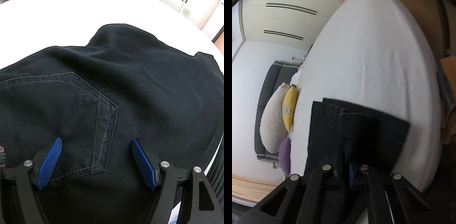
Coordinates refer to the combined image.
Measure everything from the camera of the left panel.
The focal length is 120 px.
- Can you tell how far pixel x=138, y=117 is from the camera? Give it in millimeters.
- 128 mm.
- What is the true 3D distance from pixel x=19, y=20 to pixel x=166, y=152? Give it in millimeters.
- 416 mm.
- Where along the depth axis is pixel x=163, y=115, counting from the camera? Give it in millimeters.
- 130 mm.
